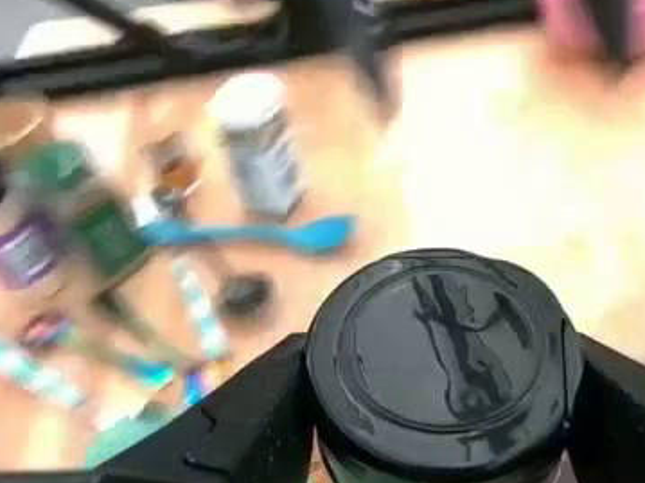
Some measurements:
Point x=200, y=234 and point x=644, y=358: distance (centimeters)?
About 33.4 cm.
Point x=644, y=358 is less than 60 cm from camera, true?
Yes.
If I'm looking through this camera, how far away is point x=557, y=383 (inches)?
About 3.1 in.
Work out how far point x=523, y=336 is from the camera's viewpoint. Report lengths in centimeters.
About 8.4 cm.
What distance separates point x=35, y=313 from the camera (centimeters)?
About 45.7 cm.
